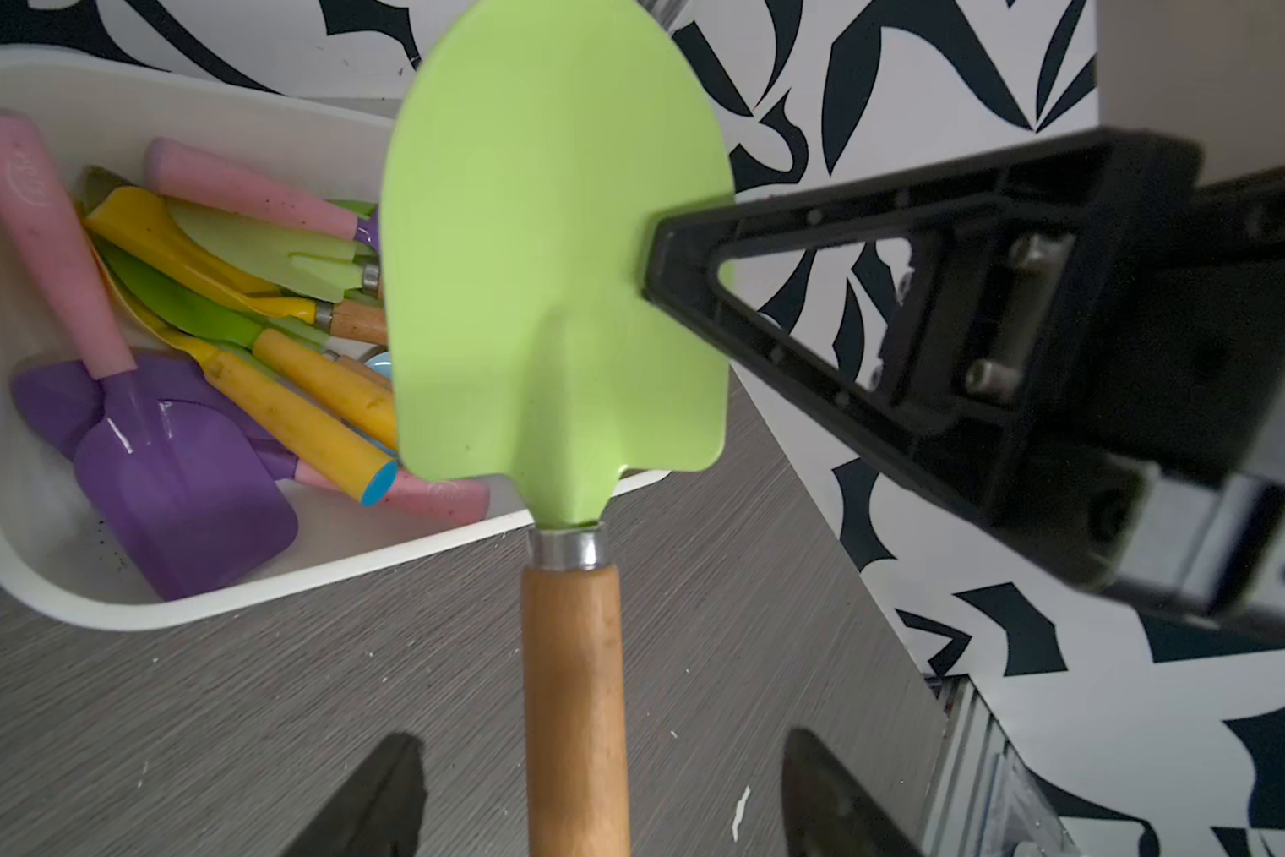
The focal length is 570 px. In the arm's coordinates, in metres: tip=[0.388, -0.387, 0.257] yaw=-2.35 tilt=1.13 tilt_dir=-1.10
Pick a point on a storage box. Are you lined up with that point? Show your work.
Storage box: at (254, 596)
Going straight down, the gripper lands at: (306, 804)
Offset right in the picture: about -0.048 m
Offset up in the picture: about 0.063 m
Picture right, in the arm's axes = (cos(yaw), sin(yaw)) = (cos(-2.35), sin(-2.35)) = (-0.703, -0.711)
Picture up, in the arm's axes = (-sin(yaw), cos(yaw)) = (0.711, -0.703)
Move = offset right * picture right + offset up * picture up = -0.048 * (-0.703, -0.711) + 0.063 * (0.711, -0.703) = (0.079, -0.010) m
Goal = tip + move = (0.388, -0.387) + (0.079, -0.010) = (0.467, -0.397) m
Length of the move = sqrt(0.079^2 + (-0.010)^2) = 0.080 m
Lined up (within 0.02 m)? 0.080 >= 0.02, so no
